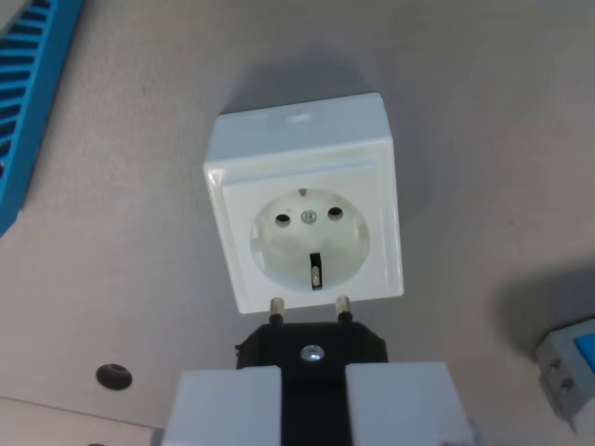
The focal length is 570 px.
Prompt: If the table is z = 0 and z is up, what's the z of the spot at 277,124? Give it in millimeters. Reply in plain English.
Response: It's 20 mm up.

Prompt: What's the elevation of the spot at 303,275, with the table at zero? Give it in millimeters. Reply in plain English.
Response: Its height is 42 mm.

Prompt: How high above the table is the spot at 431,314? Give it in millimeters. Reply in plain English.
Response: It's 0 mm up.

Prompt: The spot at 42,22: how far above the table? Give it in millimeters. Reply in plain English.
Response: It's 29 mm up.

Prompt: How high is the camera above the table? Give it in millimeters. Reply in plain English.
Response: It's 211 mm up.

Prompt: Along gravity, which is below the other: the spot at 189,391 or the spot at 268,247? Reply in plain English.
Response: The spot at 268,247 is lower.

